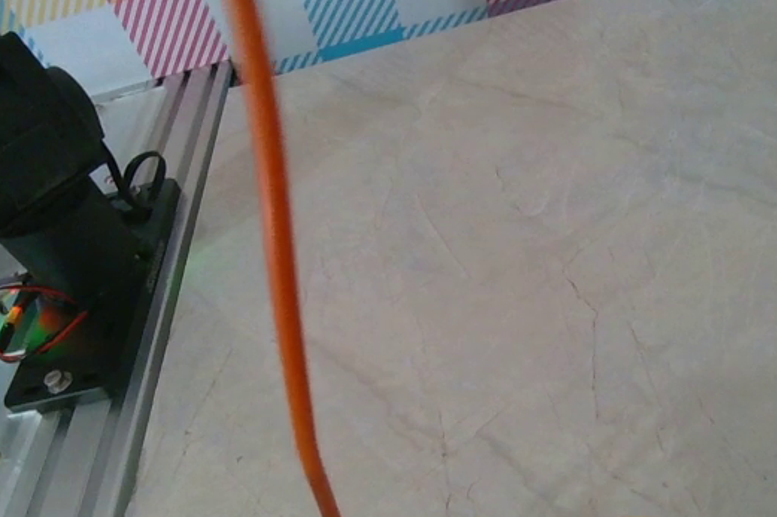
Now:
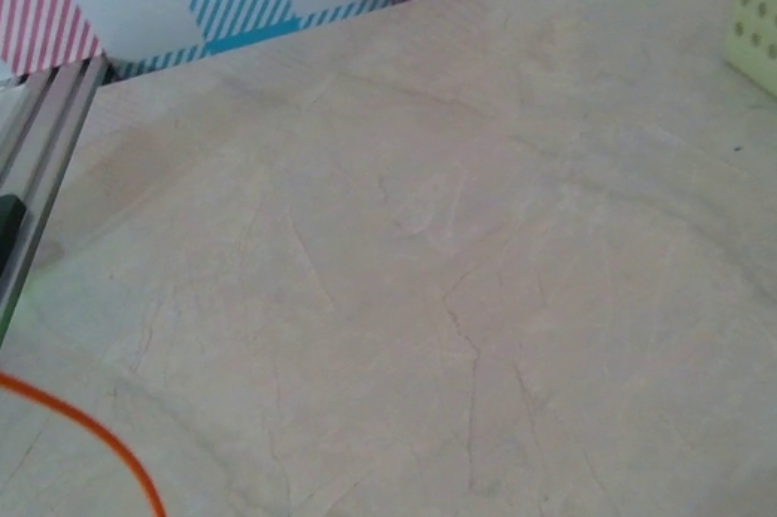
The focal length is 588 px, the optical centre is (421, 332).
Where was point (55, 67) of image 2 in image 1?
[187, 71]
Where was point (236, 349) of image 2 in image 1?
[382, 307]
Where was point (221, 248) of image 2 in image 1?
[359, 225]
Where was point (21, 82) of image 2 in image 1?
[159, 84]
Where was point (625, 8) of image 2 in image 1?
[716, 20]
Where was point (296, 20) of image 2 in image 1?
[400, 29]
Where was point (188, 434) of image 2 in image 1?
[349, 372]
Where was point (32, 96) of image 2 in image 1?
[170, 95]
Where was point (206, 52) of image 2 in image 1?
[319, 59]
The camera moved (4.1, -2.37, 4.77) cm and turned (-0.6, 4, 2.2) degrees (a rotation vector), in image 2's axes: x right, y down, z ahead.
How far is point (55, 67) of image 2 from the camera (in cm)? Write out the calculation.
In image 1: (187, 71)
Lens distortion: small
With the camera's turn undone = (187, 71) rotated by (0.6, -4, -2.2) degrees = (126, 65)
Disparity in x = 126 − 55 = 71 px
Pixels from centre = 126 − 421 = -295 px
Depth = (focal length × move right − pixels from centre × move ahead) / disparity = (588 × 4.1 − (-295) × 4.77) / 71 = (2410.8 − (-1407.15)) / 71 = 3817.95 / 71 = 53.8 cm
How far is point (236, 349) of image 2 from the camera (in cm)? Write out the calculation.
In image 1: (382, 307)
Lens distortion: small
With the camera's turn undone = (382, 307) rotated by (0.6, -4, -2.2) degrees = (339, 303)
Disparity in x = 339 − 236 = 103 px
Pixels from centre = 339 − 421 = -82 px
Depth = (focal length × move right − pixels from centre × move ahead) / disparity = (588 × 4.1 − (-82) × 4.77) / 103 = (2410.8 − (-391.14)) / 103 = 2801.94 / 103 = 27.2 cm
